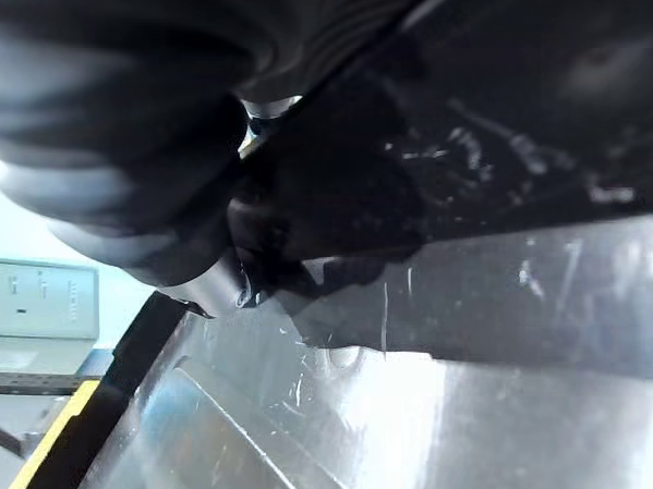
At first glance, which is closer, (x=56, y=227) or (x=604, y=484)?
(x=604, y=484)

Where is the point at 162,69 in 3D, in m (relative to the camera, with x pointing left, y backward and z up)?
(0.022, -0.046, 0.023)

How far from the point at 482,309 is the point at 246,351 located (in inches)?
3.62

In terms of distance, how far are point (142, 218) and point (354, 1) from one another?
0.167 feet

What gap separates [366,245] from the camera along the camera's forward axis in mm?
92

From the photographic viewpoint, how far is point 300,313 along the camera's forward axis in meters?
0.105

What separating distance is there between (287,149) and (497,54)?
0.044 meters

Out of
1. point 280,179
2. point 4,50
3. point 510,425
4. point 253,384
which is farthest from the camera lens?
point 253,384

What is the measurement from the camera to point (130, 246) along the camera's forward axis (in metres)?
0.071

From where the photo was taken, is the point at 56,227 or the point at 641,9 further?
the point at 56,227

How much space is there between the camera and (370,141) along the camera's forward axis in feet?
0.219

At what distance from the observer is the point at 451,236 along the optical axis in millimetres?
78

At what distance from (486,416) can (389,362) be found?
2.2cm

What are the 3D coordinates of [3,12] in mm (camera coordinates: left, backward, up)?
(34, -35, 25)

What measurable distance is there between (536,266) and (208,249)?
2.78 inches

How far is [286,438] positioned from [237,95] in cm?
8.9

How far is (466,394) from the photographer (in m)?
0.068

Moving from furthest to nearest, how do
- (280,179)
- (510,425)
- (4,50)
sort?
(280,179), (510,425), (4,50)

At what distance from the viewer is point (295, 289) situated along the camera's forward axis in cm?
11.0

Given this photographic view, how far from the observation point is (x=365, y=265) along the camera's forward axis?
93 millimetres

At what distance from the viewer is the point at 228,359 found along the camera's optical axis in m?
0.146

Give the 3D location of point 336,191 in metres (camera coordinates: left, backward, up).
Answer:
(-0.002, -0.082, 0.013)
